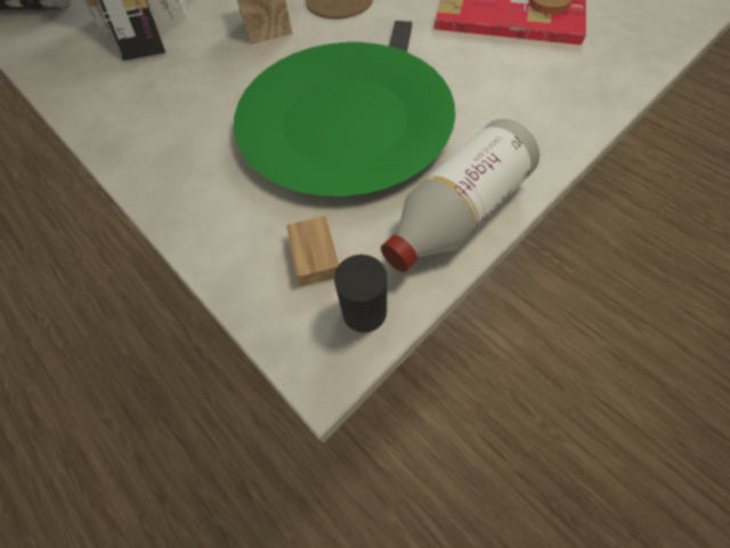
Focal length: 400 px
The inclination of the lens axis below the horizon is 62°.
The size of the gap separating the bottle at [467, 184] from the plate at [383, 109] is 2.2 centimetres.
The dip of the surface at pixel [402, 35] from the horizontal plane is 1°.
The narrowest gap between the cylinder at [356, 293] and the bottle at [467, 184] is 2.2 centimetres.
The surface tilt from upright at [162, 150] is 90°.
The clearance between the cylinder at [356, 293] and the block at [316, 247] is 2.1 centimetres.
